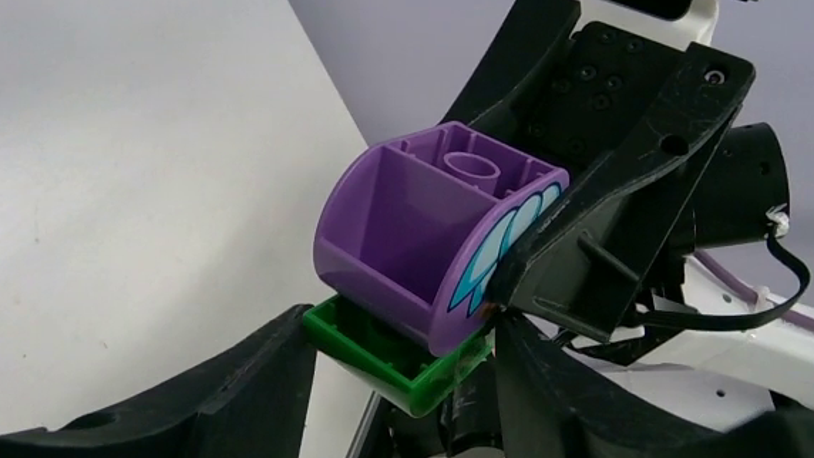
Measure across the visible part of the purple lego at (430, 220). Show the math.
True size ≈ 3.6 cm
Opposite edges: (347, 170), (497, 261)
Apparent size = √((497 − 347)² + (261 − 170)²) = 175 px
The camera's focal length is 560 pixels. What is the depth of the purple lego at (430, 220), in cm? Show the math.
Depth = focal length × true size ÷ apparent size = 560 × 3.6 ÷ 175 = 11.5 cm
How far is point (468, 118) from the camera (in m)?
0.167
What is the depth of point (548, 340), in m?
0.116
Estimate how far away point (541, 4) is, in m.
0.198
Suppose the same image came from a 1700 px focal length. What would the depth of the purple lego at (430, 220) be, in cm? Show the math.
Depth = focal length × true size ÷ apparent size = 1700 × 3.6 ÷ 175 = 35.0 cm
